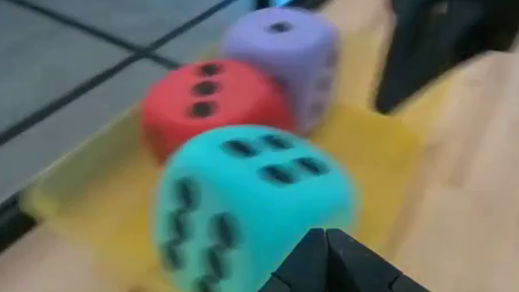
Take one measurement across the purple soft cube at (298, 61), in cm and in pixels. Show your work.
True size ≈ 9.0 cm
Endpoints: (248, 14), (329, 90)
Apparent size = sqrt((329 - 248)^2 + (90 - 14)^2) = 111 px
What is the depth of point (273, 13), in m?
0.303
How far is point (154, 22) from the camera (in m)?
2.244
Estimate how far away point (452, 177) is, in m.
0.296
